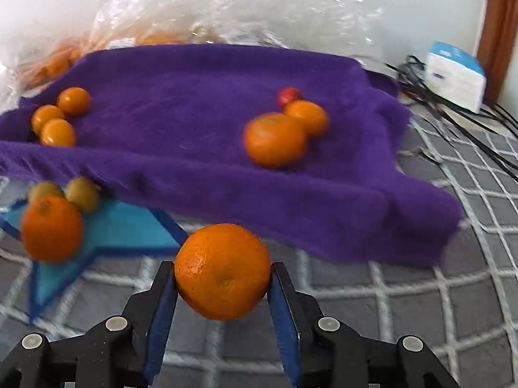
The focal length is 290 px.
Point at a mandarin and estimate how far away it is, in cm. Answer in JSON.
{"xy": [223, 272], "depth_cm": 10.1}
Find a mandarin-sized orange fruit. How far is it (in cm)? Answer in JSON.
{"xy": [275, 140], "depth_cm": 17.7}
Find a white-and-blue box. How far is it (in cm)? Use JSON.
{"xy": [454, 76], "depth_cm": 25.1}
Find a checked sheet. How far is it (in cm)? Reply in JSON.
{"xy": [380, 327], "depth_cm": 11.8}
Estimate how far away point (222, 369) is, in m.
0.11
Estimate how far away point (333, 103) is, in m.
0.25
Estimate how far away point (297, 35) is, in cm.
32.3
